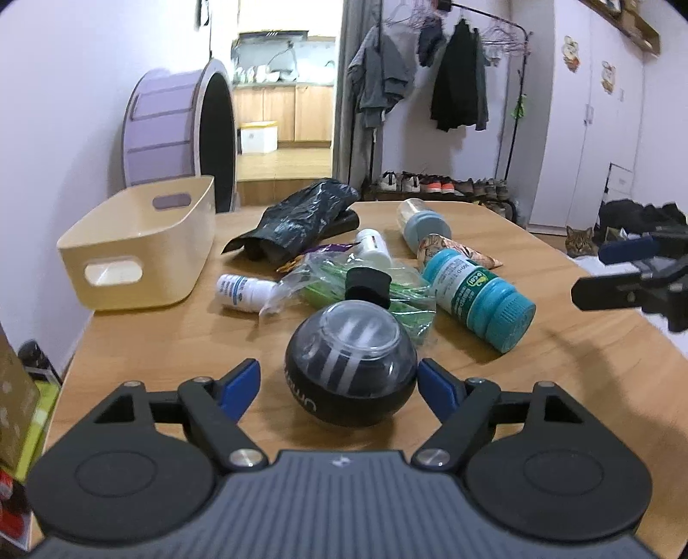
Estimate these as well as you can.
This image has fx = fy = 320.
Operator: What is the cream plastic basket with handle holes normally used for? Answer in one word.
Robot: Storage
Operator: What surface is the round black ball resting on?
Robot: A wooden tabletop
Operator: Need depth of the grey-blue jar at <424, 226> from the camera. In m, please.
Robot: 0.318 metres
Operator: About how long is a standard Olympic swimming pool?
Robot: 50 metres
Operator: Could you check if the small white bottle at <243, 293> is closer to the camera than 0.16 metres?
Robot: nope
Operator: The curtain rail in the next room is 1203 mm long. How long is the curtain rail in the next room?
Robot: 1203 mm
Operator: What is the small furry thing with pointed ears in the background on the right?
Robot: A cat
